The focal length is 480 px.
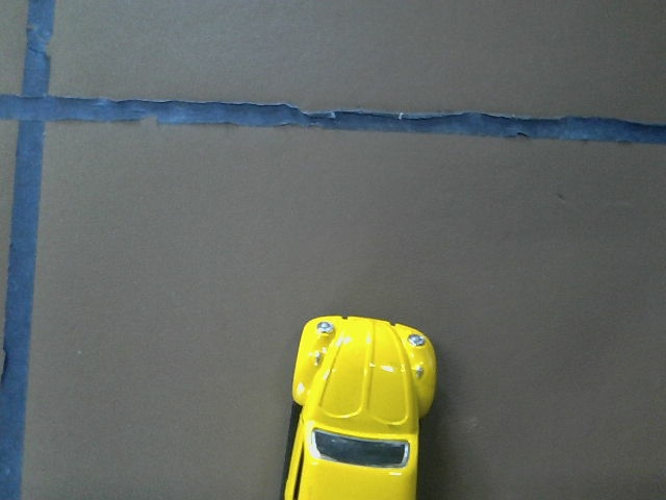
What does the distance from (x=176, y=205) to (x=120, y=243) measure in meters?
0.025

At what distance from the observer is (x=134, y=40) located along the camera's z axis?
18.8cm

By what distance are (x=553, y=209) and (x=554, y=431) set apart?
8.4 cm

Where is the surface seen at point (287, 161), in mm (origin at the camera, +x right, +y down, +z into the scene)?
(-18, -35, 186)

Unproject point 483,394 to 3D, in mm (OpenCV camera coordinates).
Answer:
(56, 53, 181)

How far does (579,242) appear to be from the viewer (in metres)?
0.186

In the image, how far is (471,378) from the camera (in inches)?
7.14

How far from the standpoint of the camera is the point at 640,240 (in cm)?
18.7

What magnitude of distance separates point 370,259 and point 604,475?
0.388 feet

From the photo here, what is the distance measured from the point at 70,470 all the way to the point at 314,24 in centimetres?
19.1

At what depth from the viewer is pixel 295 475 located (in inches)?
6.05

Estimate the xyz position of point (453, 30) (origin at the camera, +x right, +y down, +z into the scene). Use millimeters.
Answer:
(47, -88, 191)

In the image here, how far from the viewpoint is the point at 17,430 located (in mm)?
176

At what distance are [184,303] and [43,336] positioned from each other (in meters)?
0.053

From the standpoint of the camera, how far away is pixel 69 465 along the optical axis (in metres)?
0.175

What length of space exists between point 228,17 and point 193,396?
146 mm

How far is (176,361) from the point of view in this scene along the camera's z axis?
0.179m

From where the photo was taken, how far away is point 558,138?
0.621 ft
